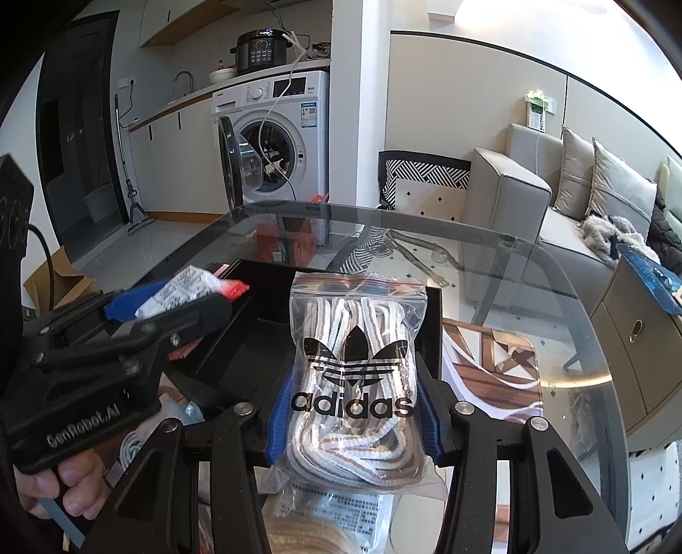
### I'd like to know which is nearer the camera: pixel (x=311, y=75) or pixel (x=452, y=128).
pixel (x=311, y=75)

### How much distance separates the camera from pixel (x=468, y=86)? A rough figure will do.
approx. 97 cm

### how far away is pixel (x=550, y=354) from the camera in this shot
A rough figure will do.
approx. 23 cm

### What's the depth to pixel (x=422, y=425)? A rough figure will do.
approx. 8 cm

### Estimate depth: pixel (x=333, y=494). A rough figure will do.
approx. 13 cm

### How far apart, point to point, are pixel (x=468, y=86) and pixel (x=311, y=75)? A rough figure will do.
approx. 86 cm

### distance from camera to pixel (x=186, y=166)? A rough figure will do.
approx. 128 cm

